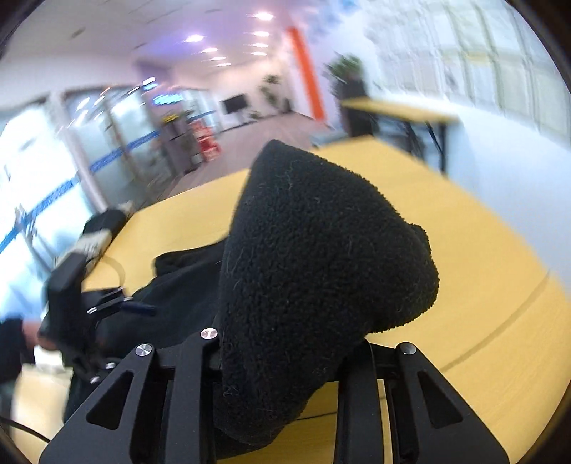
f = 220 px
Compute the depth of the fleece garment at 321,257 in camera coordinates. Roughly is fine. About 65 mm.
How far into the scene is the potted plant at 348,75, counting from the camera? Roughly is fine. About 1825 mm.
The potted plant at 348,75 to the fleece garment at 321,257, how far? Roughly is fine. About 2597 mm.
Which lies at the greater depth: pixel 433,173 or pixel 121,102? Pixel 121,102.
